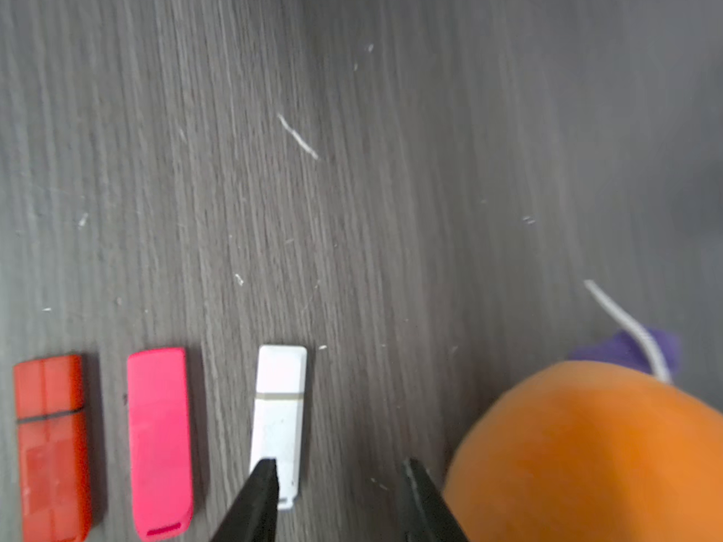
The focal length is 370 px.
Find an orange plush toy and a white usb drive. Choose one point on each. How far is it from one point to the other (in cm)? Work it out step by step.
Orange plush toy: at (609, 490), depth: about 9.1 cm
White usb drive: at (282, 361), depth: about 13.9 cm
Offset across the image: about 9.0 cm
Depth offset = 13.9 - 9.1 = 4.8 cm
Total distance = sqrt(offset across the image^2 + depth offset^2) = sqrt(9.0^2 + 4.8^2) = 10.2 cm
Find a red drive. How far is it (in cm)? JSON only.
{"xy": [50, 387], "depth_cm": 11.7}
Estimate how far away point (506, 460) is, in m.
0.107
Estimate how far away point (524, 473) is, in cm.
10.1
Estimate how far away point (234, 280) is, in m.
0.144
